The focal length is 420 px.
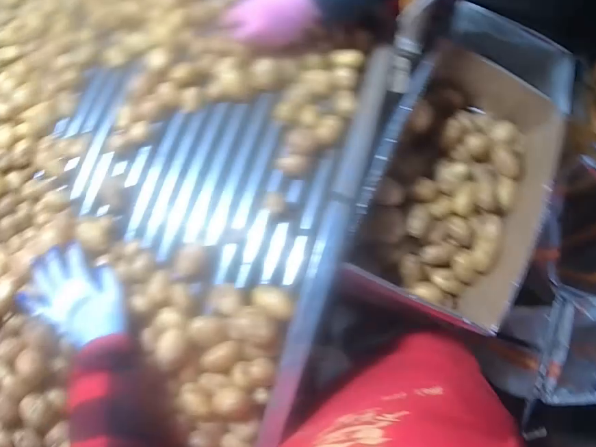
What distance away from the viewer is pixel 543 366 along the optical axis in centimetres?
57.0

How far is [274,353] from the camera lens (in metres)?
0.481

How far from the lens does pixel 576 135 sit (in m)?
0.679

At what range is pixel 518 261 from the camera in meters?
0.574

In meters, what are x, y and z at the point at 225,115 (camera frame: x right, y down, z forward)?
(-0.114, -0.167, 0.632)

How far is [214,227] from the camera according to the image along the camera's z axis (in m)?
0.590

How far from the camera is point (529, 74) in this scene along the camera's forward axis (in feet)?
2.258

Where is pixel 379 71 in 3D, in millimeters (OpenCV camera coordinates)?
(121, -228, 594)

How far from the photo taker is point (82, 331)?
1.511 feet

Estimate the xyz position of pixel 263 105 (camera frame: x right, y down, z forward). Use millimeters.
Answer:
(-55, -184, 635)

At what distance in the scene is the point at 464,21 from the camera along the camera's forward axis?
73.2 cm

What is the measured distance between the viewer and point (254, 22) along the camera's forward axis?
54.6 centimetres

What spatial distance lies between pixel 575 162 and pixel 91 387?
0.882 metres

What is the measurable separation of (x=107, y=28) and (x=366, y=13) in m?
0.448
